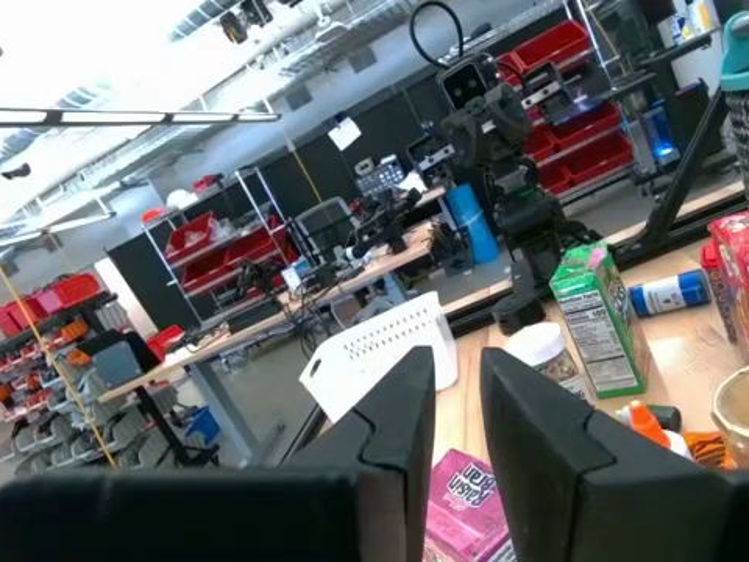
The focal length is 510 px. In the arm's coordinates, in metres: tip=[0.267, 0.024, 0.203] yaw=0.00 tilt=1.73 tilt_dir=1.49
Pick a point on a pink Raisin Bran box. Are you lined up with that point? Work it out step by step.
Pink Raisin Bran box: pixel (465, 517)
Going straight down, the gripper lands: below the picture
Gap right in the picture ≈ -0.033 m
Gap up in the picture ≈ 0.103 m
Picture right, in the arm's axes = (cos(yaw), sin(yaw)) = (cos(0.00), sin(0.00)) = (1.000, 0.000)
Picture up, in the arm's axes = (-sin(yaw), cos(yaw)) = (0.000, 1.000)
Move = gap right · picture right + gap up · picture up = -0.033 · (1.000, 0.000) + 0.103 · (0.000, 1.000) = (-0.033, 0.103) m
Goal = tip + move = (0.267, 0.024) + (-0.033, 0.103) = (0.234, 0.127) m
Length of the move = √((-0.033)² + 0.103²) = 0.108 m
Lined up (within 0.02 m)? 0.108 ≥ 0.02, so no
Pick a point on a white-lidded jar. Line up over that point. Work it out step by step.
White-lidded jar: pixel (536, 344)
Going straight down, the gripper lands: below the picture
Gap right in the picture ≈ 0.042 m
Gap up in the picture ≈ 0.250 m
Picture right, in the arm's axes = (cos(yaw), sin(yaw)) = (cos(0.00), sin(0.00)) = (1.000, 0.000)
Picture up, in the arm's axes = (-sin(yaw), cos(yaw)) = (0.000, 1.000)
Move = gap right · picture right + gap up · picture up = 0.042 · (1.000, 0.000) + 0.250 · (0.000, 1.000) = (0.042, 0.250) m
Goal = tip + move = (0.267, 0.024) + (0.042, 0.250) = (0.309, 0.274) m
Length of the move = √(0.042² + 0.250²) = 0.254 m
Already lined up (within 0.02 m)? 0.254 ≥ 0.02, so no
